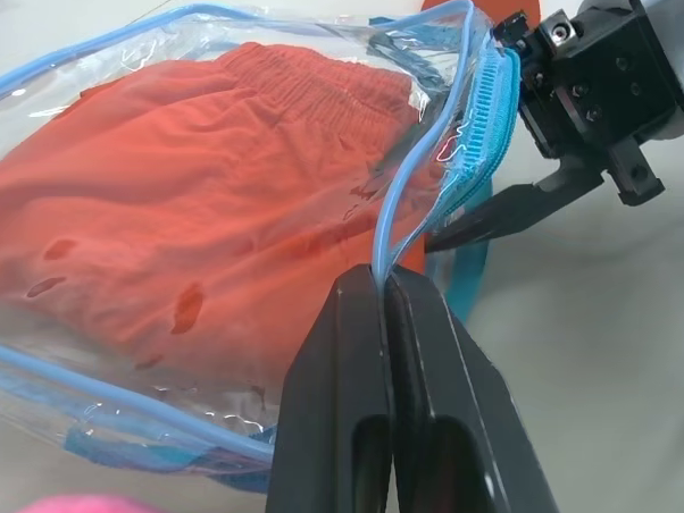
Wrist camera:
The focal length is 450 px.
The point at [464, 156] lies at roughly 0.104 metres from the camera.
Going straight from the point at [464, 156] to the point at [607, 26] covers 0.090 metres.
The point at [147, 106] and the point at [607, 26] differ in depth, and the closer of them is the point at [607, 26].
The z-distance from the camera to the point at [328, 178] is 0.160 metres.
From where the picture was taken, the point at [547, 78] is about 0.160 metres away.
